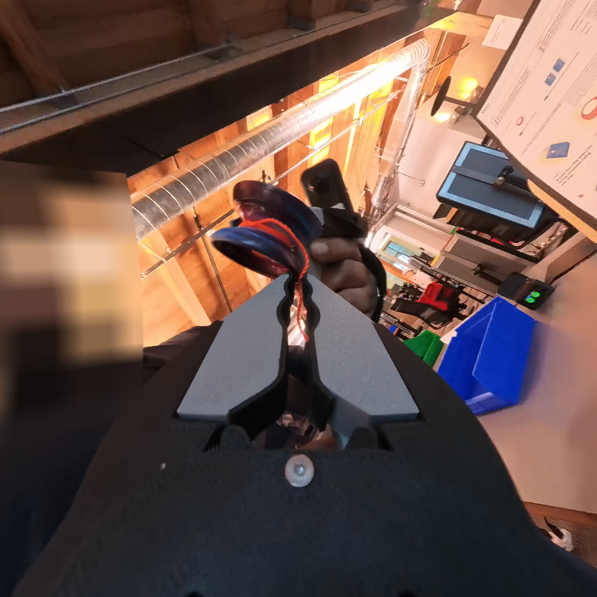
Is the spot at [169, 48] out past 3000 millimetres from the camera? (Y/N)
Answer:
N
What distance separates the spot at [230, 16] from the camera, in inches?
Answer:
That's 84.5 inches.
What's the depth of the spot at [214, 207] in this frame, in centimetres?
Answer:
About 313.5 centimetres.
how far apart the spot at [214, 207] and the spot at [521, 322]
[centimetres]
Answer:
320.6 centimetres
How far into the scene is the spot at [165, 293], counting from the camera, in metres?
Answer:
Depth: 3.210 metres.
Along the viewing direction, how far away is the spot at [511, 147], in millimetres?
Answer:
Around 582 millimetres.
